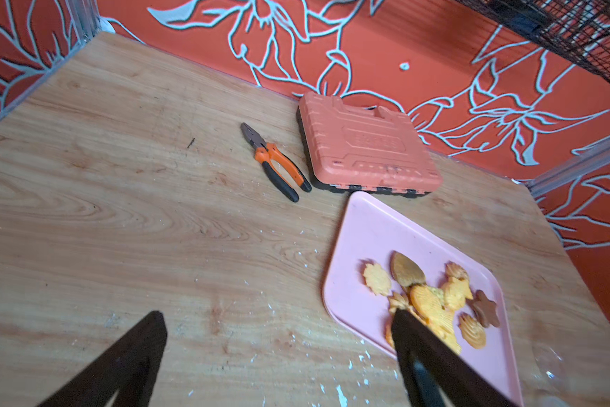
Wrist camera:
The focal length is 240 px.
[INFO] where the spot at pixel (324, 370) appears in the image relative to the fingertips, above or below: below
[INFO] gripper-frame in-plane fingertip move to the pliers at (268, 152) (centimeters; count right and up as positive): -1.2, -4.2
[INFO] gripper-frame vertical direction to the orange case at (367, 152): down
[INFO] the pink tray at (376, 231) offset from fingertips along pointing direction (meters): 0.270
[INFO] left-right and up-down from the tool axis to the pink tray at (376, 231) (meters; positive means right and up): 0.173, -0.158
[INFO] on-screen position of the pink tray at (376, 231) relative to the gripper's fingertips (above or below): above
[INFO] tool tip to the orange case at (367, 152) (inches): 15.0
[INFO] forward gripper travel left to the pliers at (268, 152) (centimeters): 32.5
